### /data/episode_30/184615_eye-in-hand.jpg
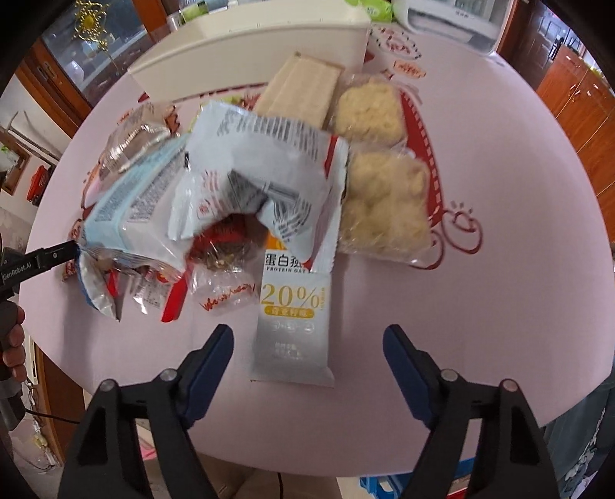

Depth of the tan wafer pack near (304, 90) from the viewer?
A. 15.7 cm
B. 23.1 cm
A
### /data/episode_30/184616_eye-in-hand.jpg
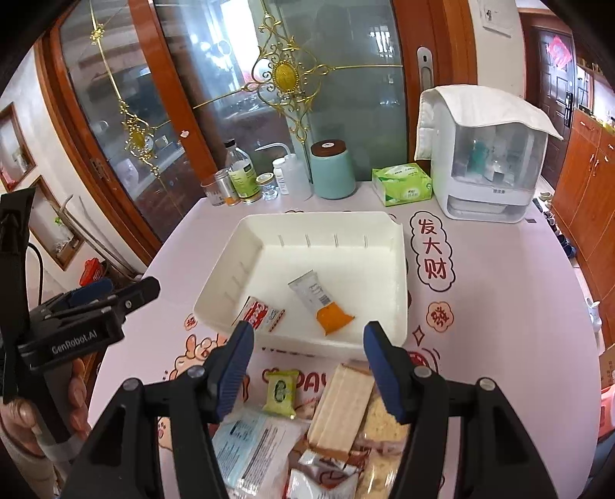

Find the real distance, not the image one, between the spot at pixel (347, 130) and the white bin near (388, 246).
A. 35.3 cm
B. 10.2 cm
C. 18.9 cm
A
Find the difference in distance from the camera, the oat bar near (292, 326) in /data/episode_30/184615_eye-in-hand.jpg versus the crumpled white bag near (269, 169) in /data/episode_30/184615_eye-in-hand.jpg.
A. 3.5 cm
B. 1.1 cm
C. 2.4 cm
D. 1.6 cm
A
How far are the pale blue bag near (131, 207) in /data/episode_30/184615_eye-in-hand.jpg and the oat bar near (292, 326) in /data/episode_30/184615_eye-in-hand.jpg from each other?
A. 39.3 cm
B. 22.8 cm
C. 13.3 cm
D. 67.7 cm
C
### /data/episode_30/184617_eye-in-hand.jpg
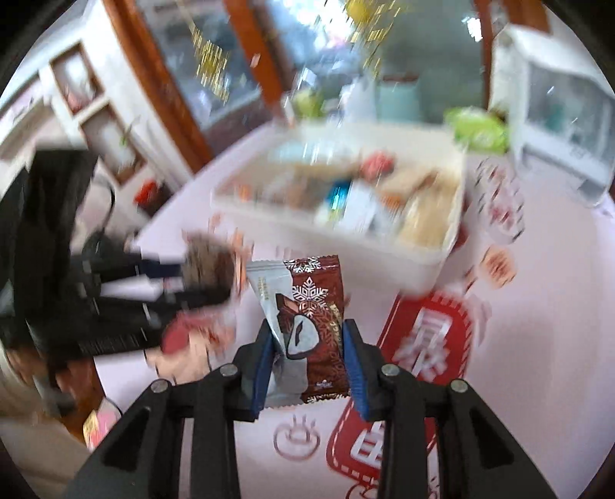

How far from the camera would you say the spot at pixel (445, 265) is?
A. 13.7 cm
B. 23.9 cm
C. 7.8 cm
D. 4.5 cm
B
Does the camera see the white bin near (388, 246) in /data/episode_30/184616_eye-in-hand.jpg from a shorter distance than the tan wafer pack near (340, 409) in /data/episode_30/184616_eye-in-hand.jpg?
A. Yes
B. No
B
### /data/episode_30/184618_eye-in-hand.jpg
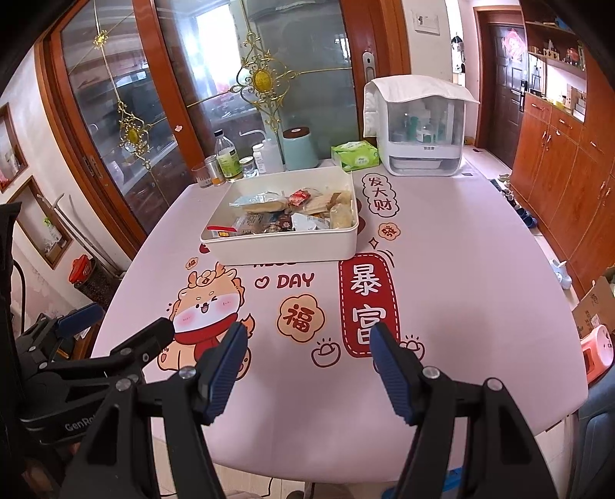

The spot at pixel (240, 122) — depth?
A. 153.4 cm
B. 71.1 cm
B
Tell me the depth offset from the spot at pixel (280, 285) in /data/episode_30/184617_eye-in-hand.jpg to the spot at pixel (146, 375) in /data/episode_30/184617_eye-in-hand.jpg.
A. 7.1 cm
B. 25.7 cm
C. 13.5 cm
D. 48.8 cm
C
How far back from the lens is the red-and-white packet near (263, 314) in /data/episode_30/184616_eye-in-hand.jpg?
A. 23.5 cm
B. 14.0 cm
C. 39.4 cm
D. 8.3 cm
C
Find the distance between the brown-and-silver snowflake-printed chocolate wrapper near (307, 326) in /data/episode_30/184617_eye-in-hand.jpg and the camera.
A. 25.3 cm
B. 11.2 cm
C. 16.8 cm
B
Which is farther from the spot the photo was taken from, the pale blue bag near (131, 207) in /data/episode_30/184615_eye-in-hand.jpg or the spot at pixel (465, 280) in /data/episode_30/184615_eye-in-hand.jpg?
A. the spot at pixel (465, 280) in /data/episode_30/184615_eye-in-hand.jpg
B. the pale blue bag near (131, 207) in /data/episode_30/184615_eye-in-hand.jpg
A
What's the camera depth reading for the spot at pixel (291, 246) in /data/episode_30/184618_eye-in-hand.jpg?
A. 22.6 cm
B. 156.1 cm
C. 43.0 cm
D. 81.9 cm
C
